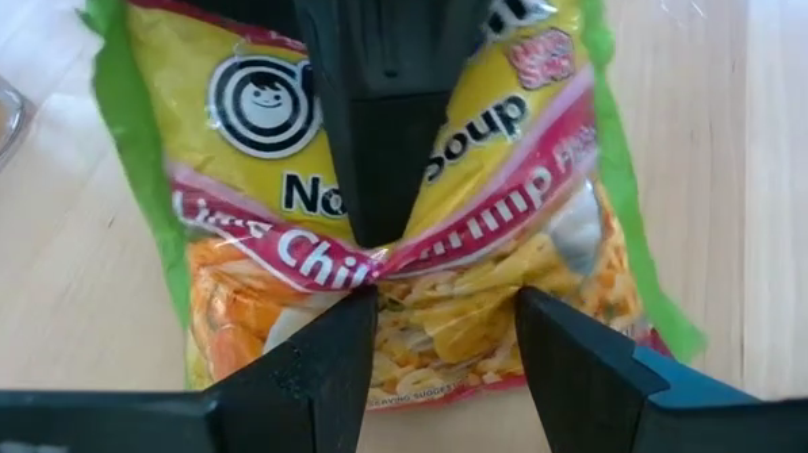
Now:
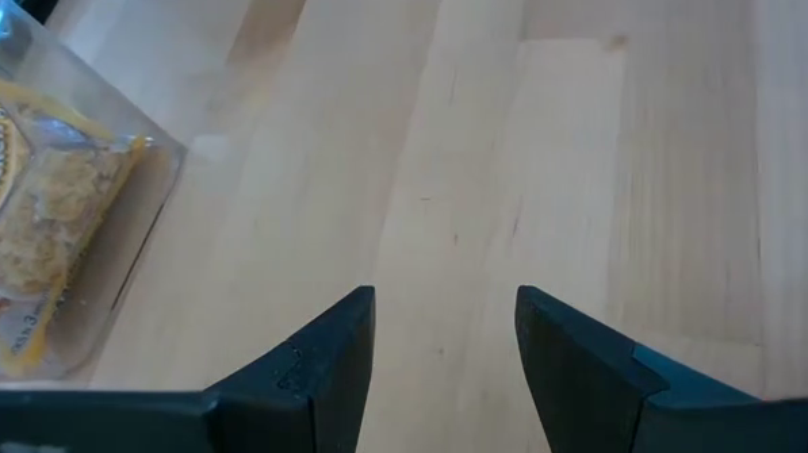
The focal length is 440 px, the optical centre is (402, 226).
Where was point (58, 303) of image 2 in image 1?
out of view
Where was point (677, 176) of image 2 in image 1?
[670, 245]
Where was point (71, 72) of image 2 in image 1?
out of view
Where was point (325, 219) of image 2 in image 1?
hidden
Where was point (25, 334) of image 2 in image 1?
out of view
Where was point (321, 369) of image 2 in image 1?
on the gripper
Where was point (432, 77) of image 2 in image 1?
hidden
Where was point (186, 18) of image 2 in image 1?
out of view
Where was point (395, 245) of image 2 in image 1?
hidden
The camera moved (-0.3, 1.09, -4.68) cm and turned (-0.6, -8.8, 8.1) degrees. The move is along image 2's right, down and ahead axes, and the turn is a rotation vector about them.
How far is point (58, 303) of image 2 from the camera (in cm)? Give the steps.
Same point in image 1: out of view, so can't triangulate
Estimated depth ~ 23.0 cm
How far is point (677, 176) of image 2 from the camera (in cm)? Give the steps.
Same point in image 1: (670, 245)
Lens distortion: small
With the camera's turn undone = (670, 245) rotated by (0.6, 8.8, -8.1) degrees = (773, 195)
Disparity in x = 773 - 677 = 96 px
Pixels from centre = 773 - 402 = 371 px
Depth = (focal length * move right - pixels from centre * move ahead) / disparity = (440 * (-0.3) - 371 * (-4.68)) / 96 = (-132 - (-1736.28)) / 96 = 1604.28 / 96 = 16.7 cm
